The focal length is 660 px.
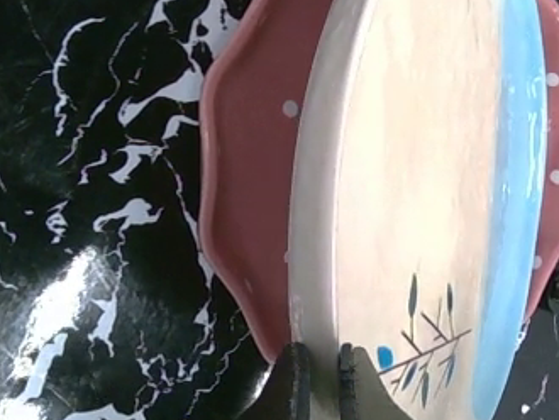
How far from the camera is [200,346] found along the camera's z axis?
255 millimetres

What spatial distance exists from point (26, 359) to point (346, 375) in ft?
0.48

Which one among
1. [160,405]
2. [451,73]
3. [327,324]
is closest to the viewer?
[327,324]

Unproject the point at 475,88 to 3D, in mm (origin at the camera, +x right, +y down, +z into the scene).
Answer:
(66, -41, 223)

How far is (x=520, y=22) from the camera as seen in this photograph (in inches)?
9.50

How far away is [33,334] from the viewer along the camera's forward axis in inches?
8.90

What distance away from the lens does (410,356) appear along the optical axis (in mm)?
197

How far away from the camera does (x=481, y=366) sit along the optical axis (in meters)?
0.27

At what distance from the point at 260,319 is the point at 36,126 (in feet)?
0.32

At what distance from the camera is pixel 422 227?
0.20 metres

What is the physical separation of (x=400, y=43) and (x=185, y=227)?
111 millimetres

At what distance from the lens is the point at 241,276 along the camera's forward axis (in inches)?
9.33

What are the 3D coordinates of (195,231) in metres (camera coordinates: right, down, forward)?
(-0.030, 0.008, 0.248)

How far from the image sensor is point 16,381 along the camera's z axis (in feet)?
0.74

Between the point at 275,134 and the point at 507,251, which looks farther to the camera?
the point at 507,251

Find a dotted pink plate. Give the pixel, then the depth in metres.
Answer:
(248, 146), 0.236 metres

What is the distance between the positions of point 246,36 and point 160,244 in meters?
0.08

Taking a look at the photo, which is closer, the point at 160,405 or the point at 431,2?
the point at 431,2

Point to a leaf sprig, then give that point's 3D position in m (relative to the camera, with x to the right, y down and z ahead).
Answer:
(427, 354), at (0.048, 0.047, 0.209)
